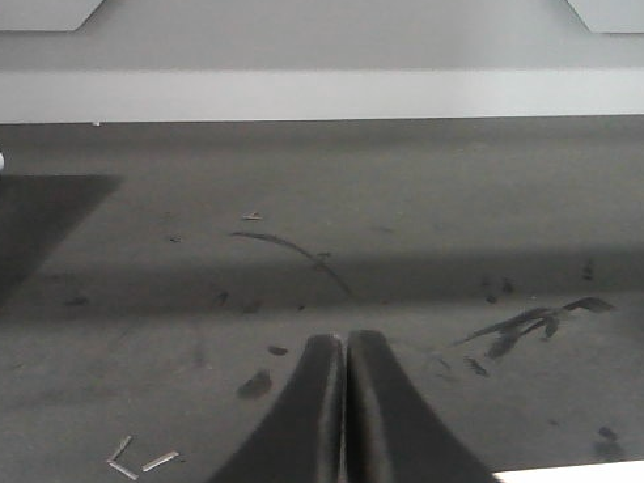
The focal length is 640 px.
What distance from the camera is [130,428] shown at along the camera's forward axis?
1.181 feet

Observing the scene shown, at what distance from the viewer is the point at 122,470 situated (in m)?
0.332

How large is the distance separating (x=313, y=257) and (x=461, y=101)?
547mm

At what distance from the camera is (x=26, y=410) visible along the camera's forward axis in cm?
37.4

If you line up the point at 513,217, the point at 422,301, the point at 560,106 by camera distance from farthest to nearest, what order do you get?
the point at 560,106
the point at 513,217
the point at 422,301

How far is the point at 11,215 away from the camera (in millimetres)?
635

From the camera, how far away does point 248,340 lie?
0.436 m

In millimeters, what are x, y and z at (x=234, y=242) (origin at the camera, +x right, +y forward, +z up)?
(-77, 578, -1)

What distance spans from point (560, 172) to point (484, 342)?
401 millimetres

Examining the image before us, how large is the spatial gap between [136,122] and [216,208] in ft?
1.233

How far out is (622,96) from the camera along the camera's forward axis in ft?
3.331

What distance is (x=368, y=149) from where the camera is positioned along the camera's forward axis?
2.760 ft

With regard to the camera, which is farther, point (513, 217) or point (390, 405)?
point (513, 217)

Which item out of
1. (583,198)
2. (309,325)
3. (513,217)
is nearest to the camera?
(309,325)

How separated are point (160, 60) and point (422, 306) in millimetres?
624

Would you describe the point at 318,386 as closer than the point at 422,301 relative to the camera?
Yes

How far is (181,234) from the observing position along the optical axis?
593mm

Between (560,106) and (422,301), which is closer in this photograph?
(422,301)

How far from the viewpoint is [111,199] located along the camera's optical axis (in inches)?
26.52

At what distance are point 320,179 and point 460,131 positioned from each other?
0.966 feet

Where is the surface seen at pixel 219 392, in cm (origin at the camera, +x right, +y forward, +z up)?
(-6.0, 38.8, -8.9)

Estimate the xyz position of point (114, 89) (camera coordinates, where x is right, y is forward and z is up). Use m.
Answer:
(-0.299, 0.939, 0.220)

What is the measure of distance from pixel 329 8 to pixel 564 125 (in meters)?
0.394
